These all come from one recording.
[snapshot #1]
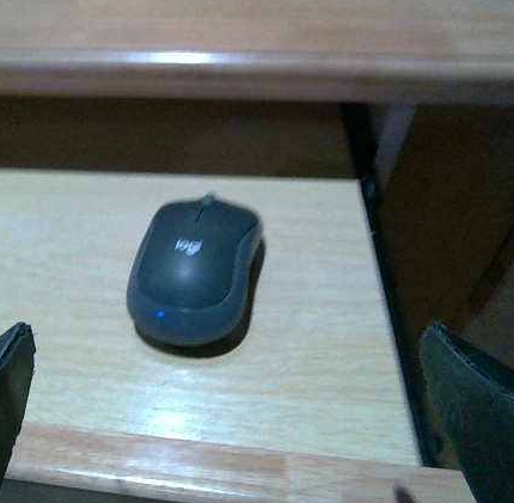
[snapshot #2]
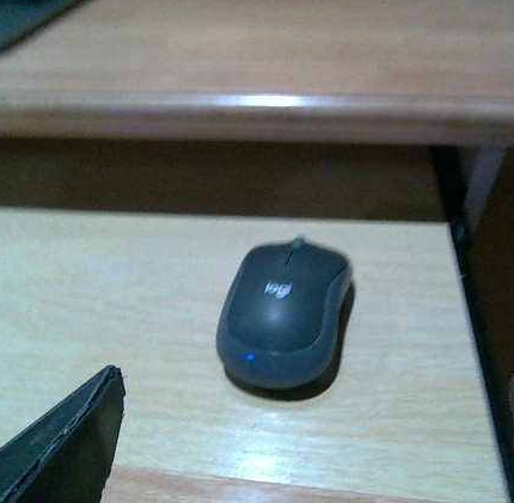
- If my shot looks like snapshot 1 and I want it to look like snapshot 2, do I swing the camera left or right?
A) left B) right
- A) left
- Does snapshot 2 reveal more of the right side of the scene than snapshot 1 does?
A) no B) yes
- A) no
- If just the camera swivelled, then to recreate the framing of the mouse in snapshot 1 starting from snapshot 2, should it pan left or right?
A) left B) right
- B) right
